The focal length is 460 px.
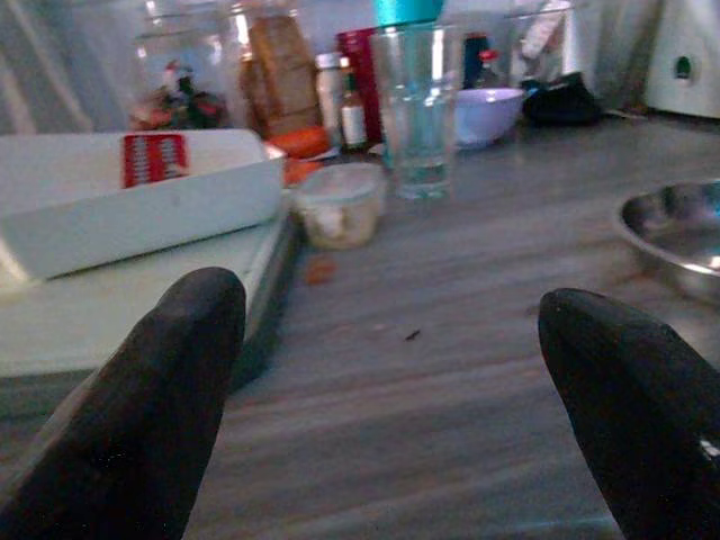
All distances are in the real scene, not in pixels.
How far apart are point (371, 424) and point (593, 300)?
0.420 feet

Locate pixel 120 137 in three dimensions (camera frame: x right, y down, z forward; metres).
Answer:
(-0.199, -0.109, 0.375)

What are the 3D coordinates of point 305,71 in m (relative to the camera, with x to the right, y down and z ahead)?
(-0.081, -0.288, 0.658)

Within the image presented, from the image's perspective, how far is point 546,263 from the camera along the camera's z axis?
298mm

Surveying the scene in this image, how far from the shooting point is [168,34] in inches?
25.83

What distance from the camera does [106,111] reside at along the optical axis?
0.771m

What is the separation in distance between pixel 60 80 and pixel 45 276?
567 mm

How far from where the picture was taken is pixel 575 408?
8.4 centimetres

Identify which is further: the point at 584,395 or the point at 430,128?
the point at 430,128

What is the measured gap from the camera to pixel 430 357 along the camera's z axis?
22.7 centimetres

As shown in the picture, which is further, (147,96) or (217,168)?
(147,96)

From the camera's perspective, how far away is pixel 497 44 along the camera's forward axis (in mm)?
703

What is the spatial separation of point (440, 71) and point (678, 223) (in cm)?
22.6

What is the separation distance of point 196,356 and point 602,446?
0.069 metres

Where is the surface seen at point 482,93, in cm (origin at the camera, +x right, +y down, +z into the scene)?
(17.4, -25.1, 64.7)

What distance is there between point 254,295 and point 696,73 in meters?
0.600

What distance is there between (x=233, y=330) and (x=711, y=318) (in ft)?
0.796

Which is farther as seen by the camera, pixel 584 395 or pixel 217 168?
pixel 217 168

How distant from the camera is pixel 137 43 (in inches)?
26.28

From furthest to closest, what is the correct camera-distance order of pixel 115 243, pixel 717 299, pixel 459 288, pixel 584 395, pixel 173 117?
pixel 173 117 → pixel 115 243 → pixel 459 288 → pixel 717 299 → pixel 584 395

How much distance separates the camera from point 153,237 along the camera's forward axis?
329mm

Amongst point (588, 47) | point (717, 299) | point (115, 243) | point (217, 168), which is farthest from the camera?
point (588, 47)

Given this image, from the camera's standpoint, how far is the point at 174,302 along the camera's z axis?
0.081m
